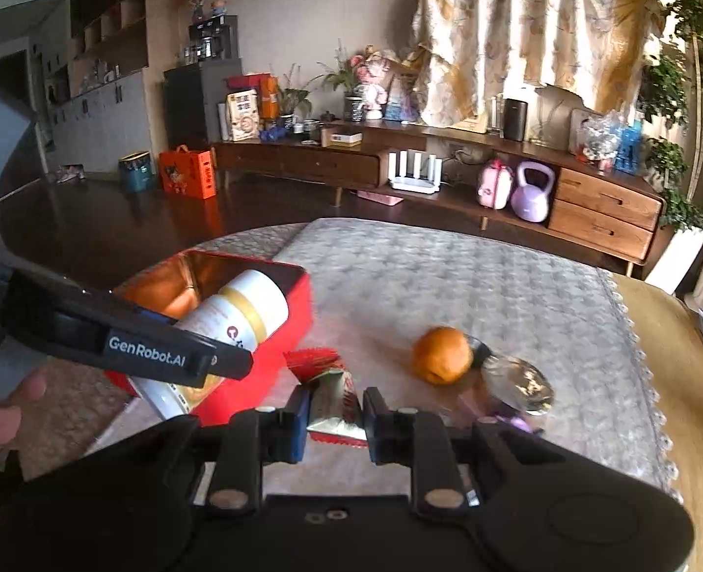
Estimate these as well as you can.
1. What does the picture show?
A gripper holds a small wrapped snack over a cloth-covered table in a living room, with an orange fruit, a red box and a white bottle nearby.
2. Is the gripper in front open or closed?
Closed around an item
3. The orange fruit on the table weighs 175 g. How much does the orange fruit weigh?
175 g
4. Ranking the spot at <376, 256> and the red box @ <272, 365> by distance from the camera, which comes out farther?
the spot at <376, 256>
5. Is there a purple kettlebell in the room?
Yes, a purple kettlebell is by the wooden cabinet.
